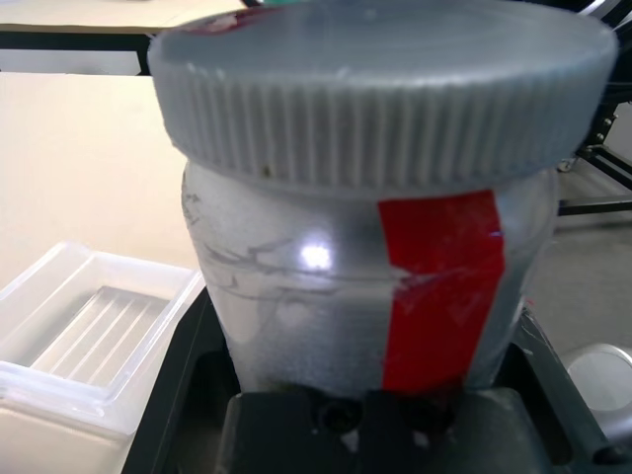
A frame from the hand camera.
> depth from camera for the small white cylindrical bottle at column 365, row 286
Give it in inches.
Roughly 2.2 in
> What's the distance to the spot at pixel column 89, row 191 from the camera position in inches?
Roughly 14.8 in
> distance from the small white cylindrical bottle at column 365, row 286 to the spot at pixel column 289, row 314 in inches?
Roughly 0.5 in
